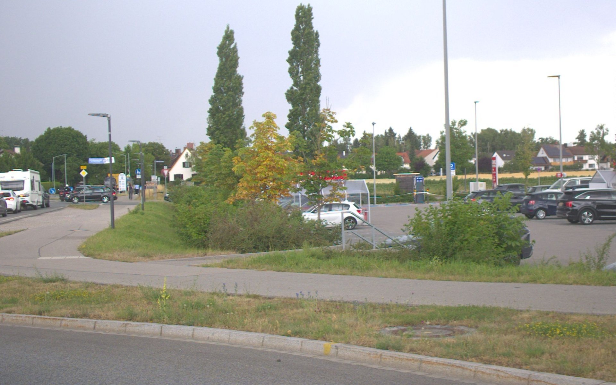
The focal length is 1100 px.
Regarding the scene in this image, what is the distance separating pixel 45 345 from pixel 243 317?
2.20 metres

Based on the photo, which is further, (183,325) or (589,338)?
(183,325)

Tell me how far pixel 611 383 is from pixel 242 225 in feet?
62.8

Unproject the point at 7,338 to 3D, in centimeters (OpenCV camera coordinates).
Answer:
(-328, 164, 1207)

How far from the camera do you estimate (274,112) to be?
42542 mm

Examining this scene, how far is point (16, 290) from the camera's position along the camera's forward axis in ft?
55.1

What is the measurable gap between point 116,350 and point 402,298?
4.45 metres

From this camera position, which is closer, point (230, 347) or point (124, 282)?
point (230, 347)

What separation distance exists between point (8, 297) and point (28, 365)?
5.89 m

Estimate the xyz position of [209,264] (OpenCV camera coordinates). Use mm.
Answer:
(-1843, 1450, 21018)

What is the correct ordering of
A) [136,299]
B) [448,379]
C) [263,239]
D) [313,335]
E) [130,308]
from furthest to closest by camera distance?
[263,239] → [136,299] → [130,308] → [313,335] → [448,379]

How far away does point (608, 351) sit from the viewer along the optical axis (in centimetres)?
952

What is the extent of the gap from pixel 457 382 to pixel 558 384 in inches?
38.1

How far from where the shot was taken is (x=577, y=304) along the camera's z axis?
42.5 feet

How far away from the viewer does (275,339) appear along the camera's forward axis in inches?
421

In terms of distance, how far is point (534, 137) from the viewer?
71.4 m

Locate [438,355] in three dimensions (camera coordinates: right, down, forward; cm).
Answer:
(115, 145, 958)

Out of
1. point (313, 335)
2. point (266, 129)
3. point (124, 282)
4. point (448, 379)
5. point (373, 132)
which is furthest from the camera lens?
point (266, 129)

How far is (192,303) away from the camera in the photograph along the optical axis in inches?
542

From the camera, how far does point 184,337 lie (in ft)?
38.2

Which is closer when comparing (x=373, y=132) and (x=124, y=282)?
(x=124, y=282)

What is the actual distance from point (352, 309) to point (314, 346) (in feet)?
9.20

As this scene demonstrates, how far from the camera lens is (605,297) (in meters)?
13.6
